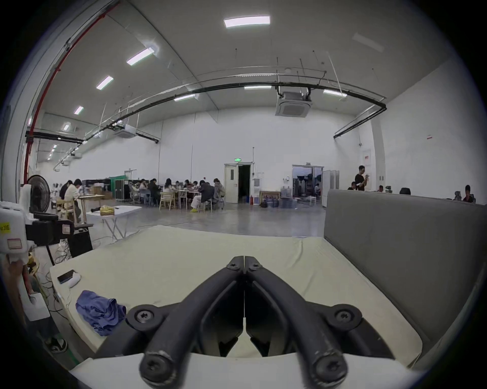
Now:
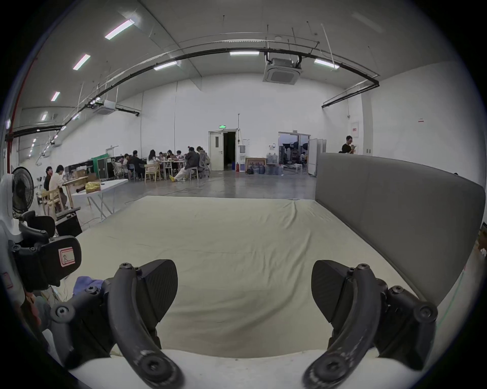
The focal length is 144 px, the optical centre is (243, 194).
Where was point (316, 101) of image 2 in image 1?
[328, 132]
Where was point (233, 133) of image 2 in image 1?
[248, 166]
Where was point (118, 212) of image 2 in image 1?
[129, 237]
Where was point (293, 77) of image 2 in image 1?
[303, 110]
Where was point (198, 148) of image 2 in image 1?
[215, 180]
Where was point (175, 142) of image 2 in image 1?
[191, 171]
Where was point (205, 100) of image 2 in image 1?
[221, 133]
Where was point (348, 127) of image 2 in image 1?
[360, 155]
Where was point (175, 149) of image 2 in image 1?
[191, 179]
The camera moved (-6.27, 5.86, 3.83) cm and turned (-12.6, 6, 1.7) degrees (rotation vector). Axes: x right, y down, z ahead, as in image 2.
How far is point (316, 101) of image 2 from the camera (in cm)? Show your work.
Match in image 1: (328, 132)
Lens distortion: too large to triangulate
Estimated depth ≈ 597.0 cm
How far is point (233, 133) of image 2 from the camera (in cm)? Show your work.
Match in image 1: (248, 166)
Lens distortion: small
Without the rotation = (248, 166) rotated by (12.6, -6, -1.7) degrees = (231, 131)
Shift in x = 231 - 233 = -2 px, too small to triangulate
Estimated depth ≈ 695.2 cm
